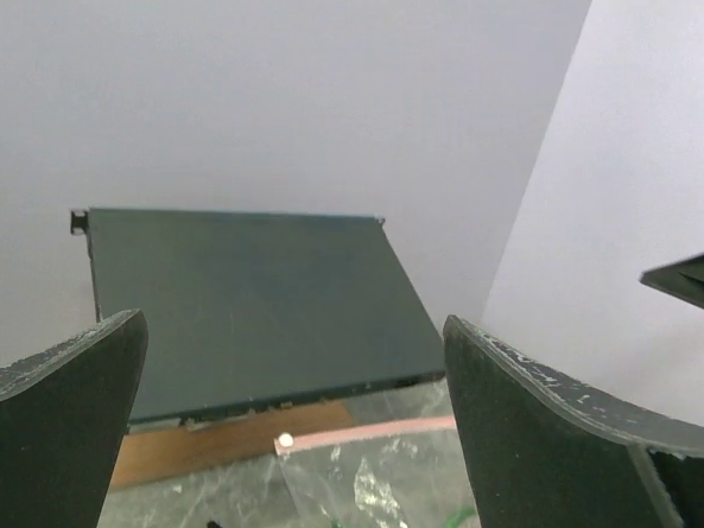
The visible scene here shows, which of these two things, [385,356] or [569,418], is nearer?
[569,418]

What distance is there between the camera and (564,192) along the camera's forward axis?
3.522 feet

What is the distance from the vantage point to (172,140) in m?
0.747

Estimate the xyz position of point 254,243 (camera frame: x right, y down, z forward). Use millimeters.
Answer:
(-136, -28, 702)

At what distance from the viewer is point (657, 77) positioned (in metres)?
0.907

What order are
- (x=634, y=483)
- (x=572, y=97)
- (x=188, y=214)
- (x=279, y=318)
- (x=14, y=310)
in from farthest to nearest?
(x=572, y=97) → (x=14, y=310) → (x=188, y=214) → (x=279, y=318) → (x=634, y=483)

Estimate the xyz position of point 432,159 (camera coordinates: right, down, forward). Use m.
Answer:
(0.153, -0.200, 0.998)

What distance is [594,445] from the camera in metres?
0.071

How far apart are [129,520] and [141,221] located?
38.8 cm

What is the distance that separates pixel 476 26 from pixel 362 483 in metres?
0.766

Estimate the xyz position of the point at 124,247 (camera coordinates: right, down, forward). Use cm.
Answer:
(-27.7, -2.0, 60.3)

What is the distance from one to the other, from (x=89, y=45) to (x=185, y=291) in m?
0.350

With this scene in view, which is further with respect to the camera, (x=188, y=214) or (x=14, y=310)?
(x=14, y=310)

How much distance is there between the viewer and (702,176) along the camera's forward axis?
85.7 centimetres

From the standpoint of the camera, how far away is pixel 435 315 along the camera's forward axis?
1.212 m

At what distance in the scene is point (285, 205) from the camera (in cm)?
89.0

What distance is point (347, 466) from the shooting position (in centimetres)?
59.1

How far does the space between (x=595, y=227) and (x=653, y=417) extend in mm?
1028

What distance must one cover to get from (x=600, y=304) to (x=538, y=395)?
103.0cm

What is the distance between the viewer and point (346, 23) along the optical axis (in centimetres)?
79.1

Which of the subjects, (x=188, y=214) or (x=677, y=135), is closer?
(x=188, y=214)

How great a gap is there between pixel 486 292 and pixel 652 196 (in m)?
0.433

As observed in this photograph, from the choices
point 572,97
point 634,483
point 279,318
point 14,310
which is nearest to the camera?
point 634,483
